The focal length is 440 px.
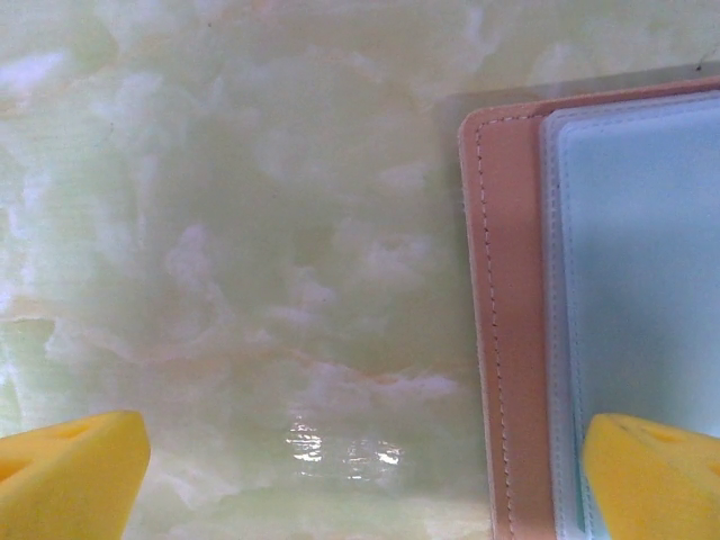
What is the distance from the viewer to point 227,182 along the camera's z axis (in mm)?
105

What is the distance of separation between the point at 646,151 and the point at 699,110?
0.037 ft

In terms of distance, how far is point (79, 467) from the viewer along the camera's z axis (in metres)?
0.07

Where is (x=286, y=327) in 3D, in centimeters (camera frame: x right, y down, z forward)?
(-1.8, 1.4, 10.7)

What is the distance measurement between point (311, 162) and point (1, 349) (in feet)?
0.32

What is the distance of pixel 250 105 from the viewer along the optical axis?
0.338 feet

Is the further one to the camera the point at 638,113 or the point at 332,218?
the point at 332,218

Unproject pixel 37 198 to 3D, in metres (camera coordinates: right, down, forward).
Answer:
(-0.082, -0.018, 0.111)

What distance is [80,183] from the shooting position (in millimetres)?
110

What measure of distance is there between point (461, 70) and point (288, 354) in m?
0.08

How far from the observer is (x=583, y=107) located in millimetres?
87

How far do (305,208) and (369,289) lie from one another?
24 millimetres

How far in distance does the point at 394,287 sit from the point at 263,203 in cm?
3.7

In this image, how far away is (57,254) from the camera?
112 mm

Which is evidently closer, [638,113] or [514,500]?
[638,113]

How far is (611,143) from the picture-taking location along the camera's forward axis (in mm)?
84

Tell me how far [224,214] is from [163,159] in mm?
20

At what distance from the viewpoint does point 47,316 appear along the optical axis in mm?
114

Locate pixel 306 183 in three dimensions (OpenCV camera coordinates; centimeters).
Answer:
(-1.2, -2.0, 10.3)

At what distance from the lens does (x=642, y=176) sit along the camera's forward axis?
0.277 feet

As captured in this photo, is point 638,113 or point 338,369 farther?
point 338,369
